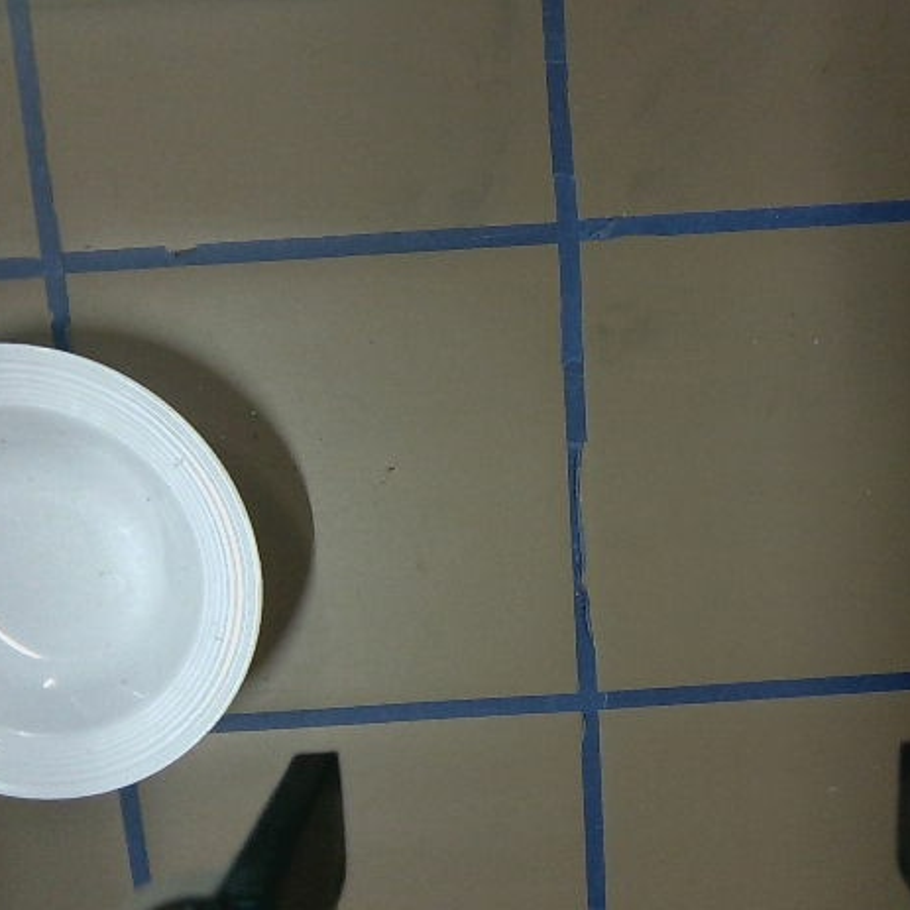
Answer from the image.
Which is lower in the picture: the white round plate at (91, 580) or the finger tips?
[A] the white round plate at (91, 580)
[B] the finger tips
[B] the finger tips
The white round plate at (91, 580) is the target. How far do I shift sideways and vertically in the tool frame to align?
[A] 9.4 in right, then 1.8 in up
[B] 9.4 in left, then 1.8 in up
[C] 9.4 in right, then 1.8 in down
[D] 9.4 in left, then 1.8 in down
[D] 9.4 in left, then 1.8 in down
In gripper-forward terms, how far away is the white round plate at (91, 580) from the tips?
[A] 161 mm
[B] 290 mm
[B] 290 mm
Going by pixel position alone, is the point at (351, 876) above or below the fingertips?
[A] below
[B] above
[A] below
